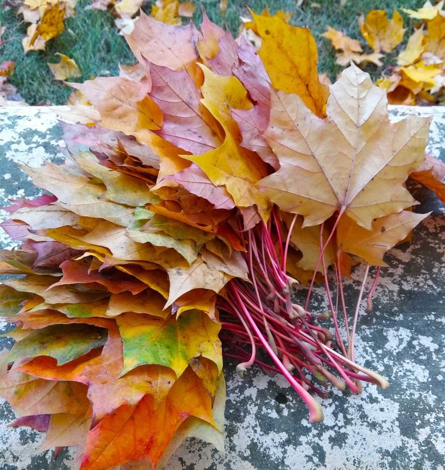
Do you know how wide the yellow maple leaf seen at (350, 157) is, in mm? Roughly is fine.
125 mm
